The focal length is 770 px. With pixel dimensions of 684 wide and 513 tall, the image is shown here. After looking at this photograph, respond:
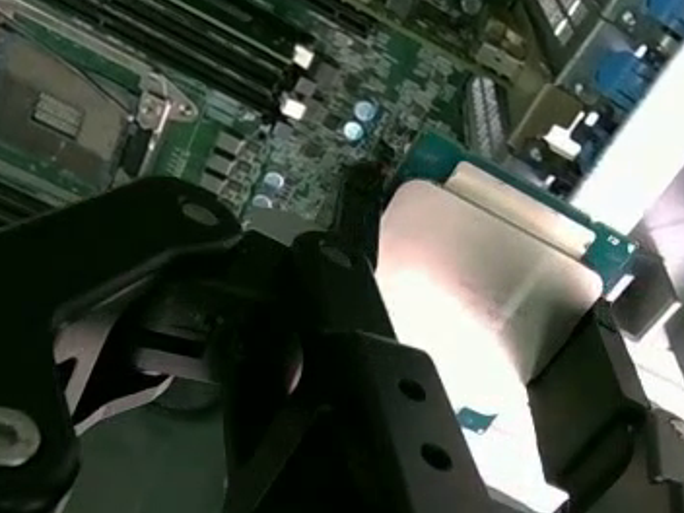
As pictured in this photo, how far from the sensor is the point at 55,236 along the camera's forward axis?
0.097 metres

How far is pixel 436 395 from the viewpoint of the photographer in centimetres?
9.1

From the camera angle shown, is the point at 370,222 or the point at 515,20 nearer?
the point at 370,222

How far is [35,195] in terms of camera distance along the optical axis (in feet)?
1.159

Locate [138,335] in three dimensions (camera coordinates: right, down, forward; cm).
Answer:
(-2.7, 1.1, 10.6)

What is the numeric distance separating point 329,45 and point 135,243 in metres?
0.225

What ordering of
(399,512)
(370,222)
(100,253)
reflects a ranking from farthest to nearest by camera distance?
(370,222) > (100,253) > (399,512)

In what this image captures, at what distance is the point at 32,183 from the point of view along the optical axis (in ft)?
1.151

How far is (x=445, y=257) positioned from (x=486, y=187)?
0.017 m

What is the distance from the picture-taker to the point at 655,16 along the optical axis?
184 millimetres

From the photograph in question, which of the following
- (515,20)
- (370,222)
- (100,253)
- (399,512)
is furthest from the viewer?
(515,20)

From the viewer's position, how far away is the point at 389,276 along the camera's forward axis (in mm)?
149

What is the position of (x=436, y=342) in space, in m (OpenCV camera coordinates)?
(0.018, 0.017, 0.147)

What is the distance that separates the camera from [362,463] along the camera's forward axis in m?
0.079

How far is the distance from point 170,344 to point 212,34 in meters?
0.226

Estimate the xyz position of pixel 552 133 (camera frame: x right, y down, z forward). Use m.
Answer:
(0.057, -0.033, 0.207)

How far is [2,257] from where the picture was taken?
0.295 ft

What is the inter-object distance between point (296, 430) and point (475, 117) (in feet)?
0.659

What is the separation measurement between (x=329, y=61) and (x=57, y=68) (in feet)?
0.363

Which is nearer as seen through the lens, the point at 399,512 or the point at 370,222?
the point at 399,512

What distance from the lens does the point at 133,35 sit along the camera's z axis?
315 millimetres

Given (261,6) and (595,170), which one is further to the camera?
(261,6)

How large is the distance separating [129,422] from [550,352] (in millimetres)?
224
